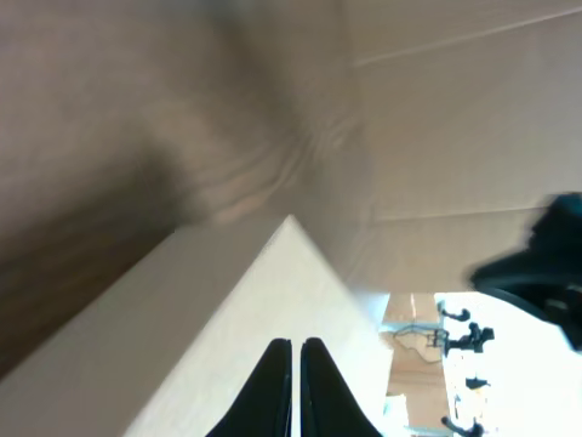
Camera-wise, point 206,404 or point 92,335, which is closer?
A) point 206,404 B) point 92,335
A)

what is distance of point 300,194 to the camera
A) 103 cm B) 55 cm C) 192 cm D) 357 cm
B)

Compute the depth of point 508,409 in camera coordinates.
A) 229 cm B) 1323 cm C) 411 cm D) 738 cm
A)

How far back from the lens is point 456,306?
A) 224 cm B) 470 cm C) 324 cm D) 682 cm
A)

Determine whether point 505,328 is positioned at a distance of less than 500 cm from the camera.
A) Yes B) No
A)

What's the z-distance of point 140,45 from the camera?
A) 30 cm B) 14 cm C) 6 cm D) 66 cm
A)

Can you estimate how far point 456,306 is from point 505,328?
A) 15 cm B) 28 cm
B)

